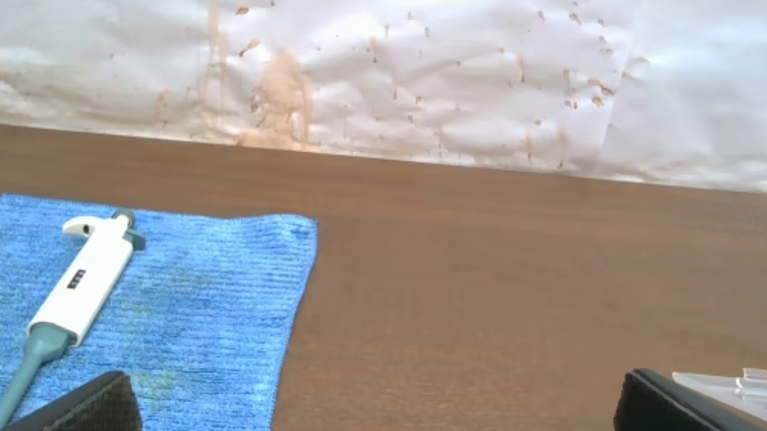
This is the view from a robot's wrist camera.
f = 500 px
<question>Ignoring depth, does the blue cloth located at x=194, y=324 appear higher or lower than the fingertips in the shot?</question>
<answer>In the shot, the blue cloth located at x=194, y=324 appears higher than the fingertips.</answer>
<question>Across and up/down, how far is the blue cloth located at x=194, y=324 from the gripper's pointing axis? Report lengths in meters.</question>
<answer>Move 0.129 meters to the left and 0.141 meters down.</answer>
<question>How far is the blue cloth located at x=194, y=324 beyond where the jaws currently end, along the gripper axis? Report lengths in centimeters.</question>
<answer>Around 19.0 centimeters to go.</answer>
